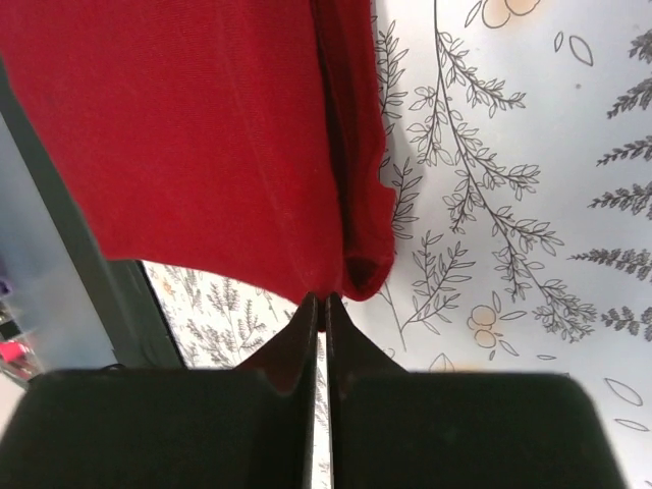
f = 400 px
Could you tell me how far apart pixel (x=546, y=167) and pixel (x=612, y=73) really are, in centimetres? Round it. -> Around 3 cm, point to point.
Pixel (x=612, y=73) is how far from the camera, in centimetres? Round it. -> It's roughly 10 cm from the lens.
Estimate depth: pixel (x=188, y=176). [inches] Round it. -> Pixel (x=188, y=176) sits about 8 in away.
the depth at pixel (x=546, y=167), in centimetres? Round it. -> Looks like 12 cm.
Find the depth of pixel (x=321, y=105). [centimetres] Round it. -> Looks like 13 cm.
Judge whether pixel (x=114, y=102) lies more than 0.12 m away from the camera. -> Yes.
